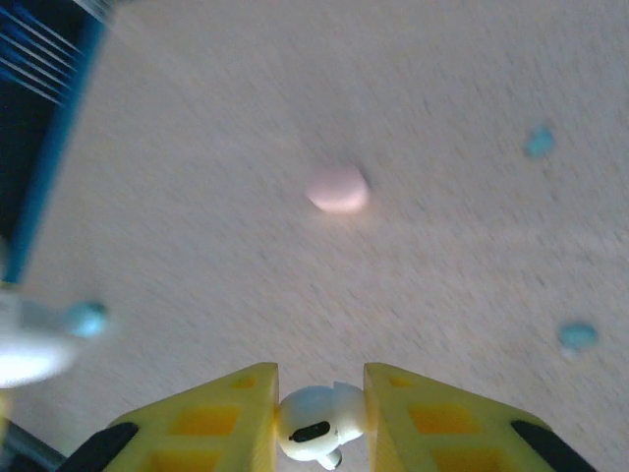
> Which is more close to camera, the pinkish earbud near (336, 189) or the surface at (135, 94)?
(A) the surface at (135, 94)
(B) the pinkish earbud near (336, 189)
(B) the pinkish earbud near (336, 189)
> Need depth of the surface at (85, 162) from the camera.
(A) 101.5 centimetres
(B) 60.8 centimetres
(B) 60.8 centimetres
> What's the camera depth reading for the surface at (407, 113)?
(A) 59.3 centimetres
(B) 14.4 centimetres
(C) 23.1 centimetres
(D) 37.0 centimetres
(D) 37.0 centimetres
> Is the surface at (494, 325) more remote from the camera than the surface at (193, 136)?
(A) No
(B) Yes
(A) No
